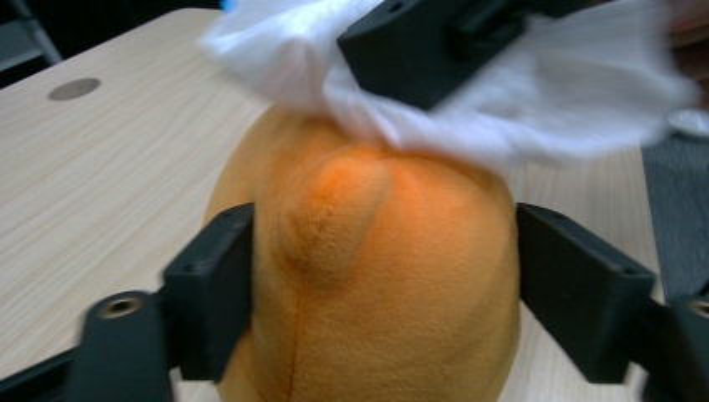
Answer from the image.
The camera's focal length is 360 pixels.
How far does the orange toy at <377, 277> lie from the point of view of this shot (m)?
0.067 m

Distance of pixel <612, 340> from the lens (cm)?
6.7 cm

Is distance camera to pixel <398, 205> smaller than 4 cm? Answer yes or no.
no

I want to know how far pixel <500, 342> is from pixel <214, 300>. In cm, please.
5.9 cm

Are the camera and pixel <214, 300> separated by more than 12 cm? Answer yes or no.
no

